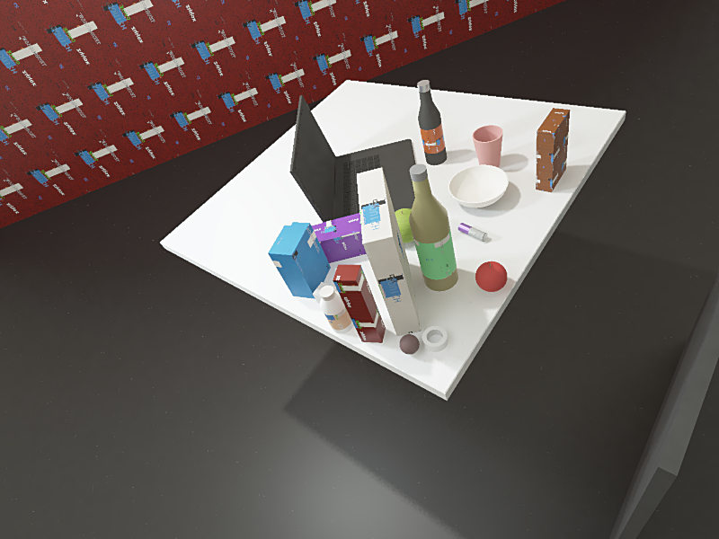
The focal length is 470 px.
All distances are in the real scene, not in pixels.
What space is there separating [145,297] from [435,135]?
6.875ft

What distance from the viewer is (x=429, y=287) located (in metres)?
1.03

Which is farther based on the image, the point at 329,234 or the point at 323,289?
the point at 329,234

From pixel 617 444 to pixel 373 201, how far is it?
1.29 m

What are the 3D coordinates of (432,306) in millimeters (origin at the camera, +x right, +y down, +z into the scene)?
(156, 79, 996)

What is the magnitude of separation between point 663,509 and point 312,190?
4.564 feet

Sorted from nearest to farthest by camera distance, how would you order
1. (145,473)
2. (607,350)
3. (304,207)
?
(304,207), (607,350), (145,473)

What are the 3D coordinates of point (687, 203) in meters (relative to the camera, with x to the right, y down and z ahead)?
(1.480, -0.298, 2.116)

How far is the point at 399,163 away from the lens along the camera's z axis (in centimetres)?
134.3

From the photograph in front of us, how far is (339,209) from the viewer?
1278mm

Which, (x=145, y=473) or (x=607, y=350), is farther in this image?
(x=145, y=473)

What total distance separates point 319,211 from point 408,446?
1013mm

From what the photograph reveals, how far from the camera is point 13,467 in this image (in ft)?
7.00

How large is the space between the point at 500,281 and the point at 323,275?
1.351 feet

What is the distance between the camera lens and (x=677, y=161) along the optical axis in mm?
2300

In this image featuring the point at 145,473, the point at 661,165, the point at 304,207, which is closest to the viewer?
the point at 304,207

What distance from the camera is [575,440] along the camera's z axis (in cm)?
158.6

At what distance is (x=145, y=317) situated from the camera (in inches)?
101.28

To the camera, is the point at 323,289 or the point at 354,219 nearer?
the point at 323,289

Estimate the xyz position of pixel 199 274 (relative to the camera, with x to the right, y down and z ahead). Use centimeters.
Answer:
(-91.8, 2.8, 269.3)

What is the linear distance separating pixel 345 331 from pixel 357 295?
175 mm

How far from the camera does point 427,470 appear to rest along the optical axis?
1.65 m

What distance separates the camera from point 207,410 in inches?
81.19
